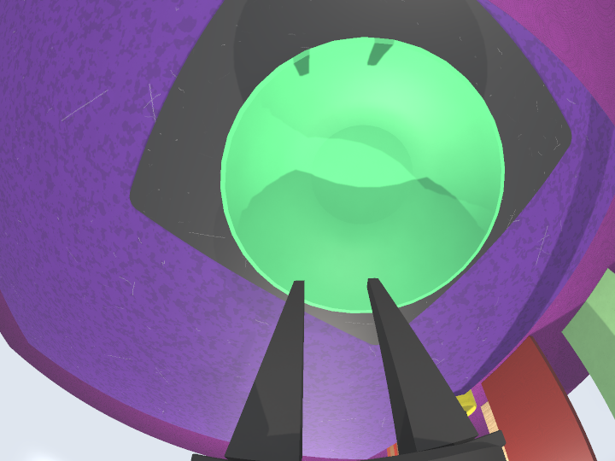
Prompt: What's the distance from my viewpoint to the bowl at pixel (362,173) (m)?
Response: 0.191

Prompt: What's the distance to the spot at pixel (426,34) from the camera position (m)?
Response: 0.143

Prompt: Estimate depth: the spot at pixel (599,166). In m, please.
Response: 0.168

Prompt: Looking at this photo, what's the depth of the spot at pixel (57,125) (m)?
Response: 0.178

